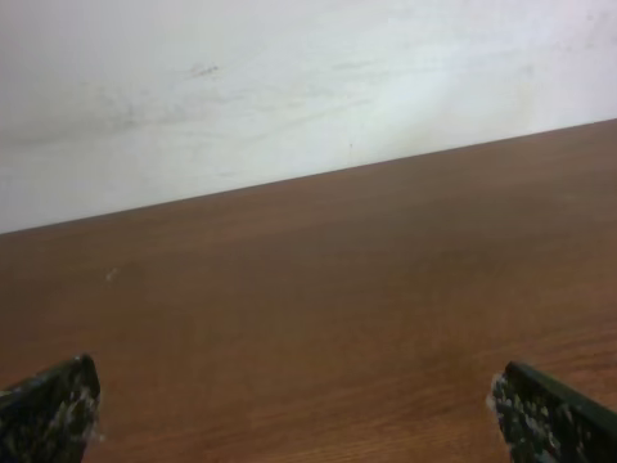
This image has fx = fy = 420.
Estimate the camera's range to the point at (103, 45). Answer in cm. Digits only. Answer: 51.6
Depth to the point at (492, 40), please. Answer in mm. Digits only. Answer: 568
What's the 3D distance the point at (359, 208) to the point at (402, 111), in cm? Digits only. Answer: 18.3
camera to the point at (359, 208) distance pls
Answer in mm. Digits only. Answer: 516
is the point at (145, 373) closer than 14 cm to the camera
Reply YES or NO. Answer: NO.
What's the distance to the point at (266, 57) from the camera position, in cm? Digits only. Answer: 54.5
